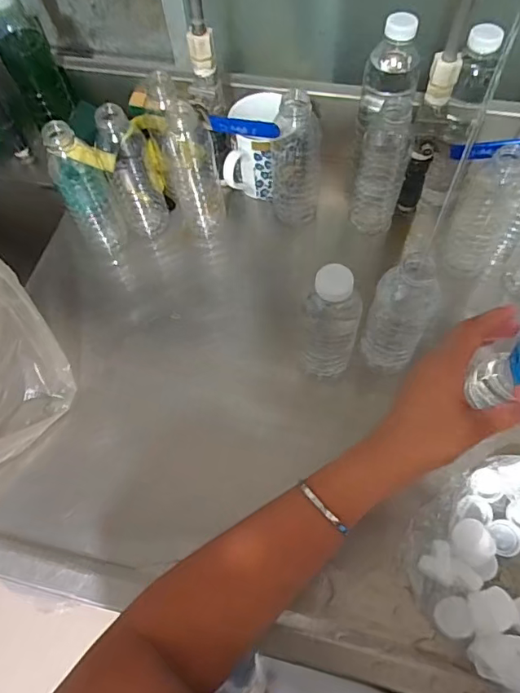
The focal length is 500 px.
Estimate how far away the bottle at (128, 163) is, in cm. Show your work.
Endpoints: (107, 103), (157, 237)
Real span ≈ 17.4 cm
Span in the image = √((157 - 107)² + (237 - 103)²) = 143 px
Depth = focal length · real span / span in the image = 500 · 17.4 / 143 = 60.8 cm
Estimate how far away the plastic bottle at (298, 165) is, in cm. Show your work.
Endpoints: (298, 89), (294, 224)
Real span ≈ 15.9 cm
Span in the image = √((298 - 294)² + (224 - 89)²) = 135 px
Depth = focal length · real span / span in the image = 500 · 15.9 / 135 = 58.9 cm
